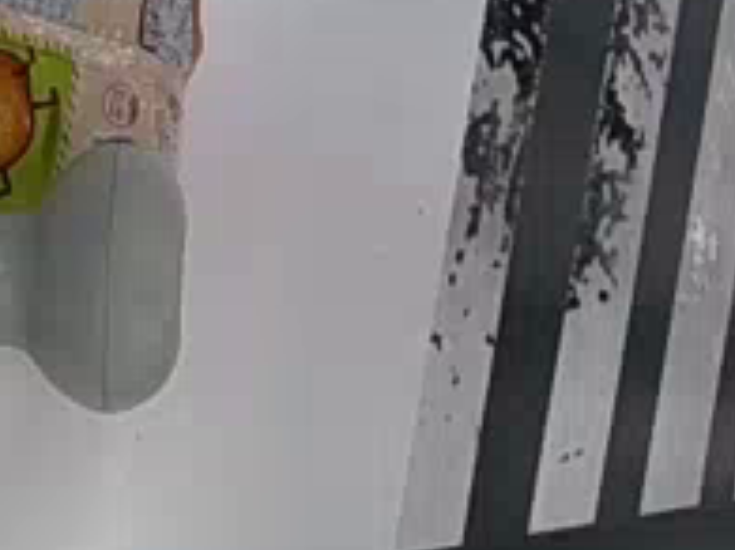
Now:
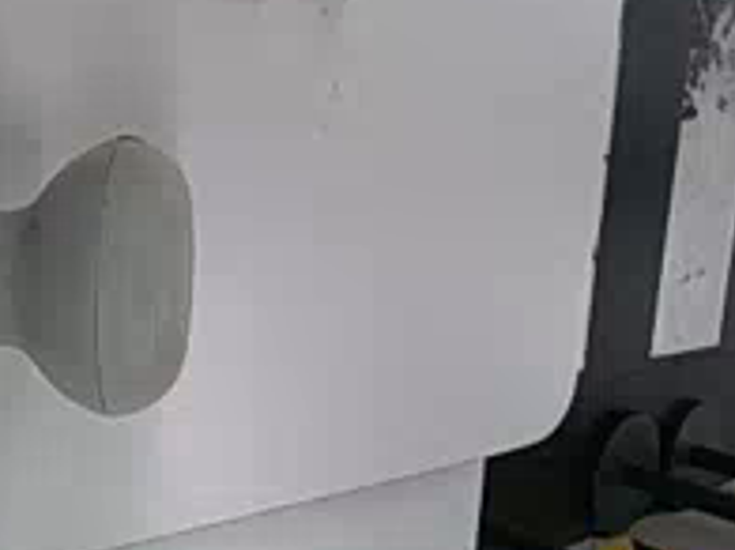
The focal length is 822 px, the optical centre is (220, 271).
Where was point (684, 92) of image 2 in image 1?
[568, 285]
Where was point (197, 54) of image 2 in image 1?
[3, 426]
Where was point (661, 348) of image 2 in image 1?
[539, 525]
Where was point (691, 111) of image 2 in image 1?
[574, 302]
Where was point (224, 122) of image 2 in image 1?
[24, 481]
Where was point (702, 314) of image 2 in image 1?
[579, 493]
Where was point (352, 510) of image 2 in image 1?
out of view
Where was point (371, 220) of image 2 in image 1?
[166, 548]
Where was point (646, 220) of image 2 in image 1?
[528, 402]
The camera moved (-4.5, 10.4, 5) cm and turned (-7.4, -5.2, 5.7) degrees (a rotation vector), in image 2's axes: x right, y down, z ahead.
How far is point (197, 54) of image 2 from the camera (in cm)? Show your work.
In image 1: (3, 426)
Lens distortion: small
With the camera's turn undone = (3, 426) rotated by (7.4, 5.2, -5.7) degrees = (95, 333)
Shift in y = 333 - 54 = 279 px
Pixels from centre = 333 - 271 = 62 px
Depth = (focal length · move down - pixels from centre · move ahead) / shift = (822 · 10.4 - 62 · 5) / 279 = (8548.8 - 310) / 279 = 8238.8 / 279 = 29.5 cm
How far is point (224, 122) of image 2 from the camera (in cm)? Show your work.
In image 1: (24, 481)
Lens distortion: small
With the camera's turn undone = (24, 481) rotated by (7.4, 5.2, -5.7) degrees = (121, 382)
Shift in y = 382 - 122 = 260 px
Pixels from centre = 382 - 271 = 111 px
Depth = (focal length · move down - pixels from centre · move ahead) / shift = (822 · 10.4 - 111 · 5) / 260 = (8548.8 - 555) / 260 = 7993.8 / 260 = 30.7 cm
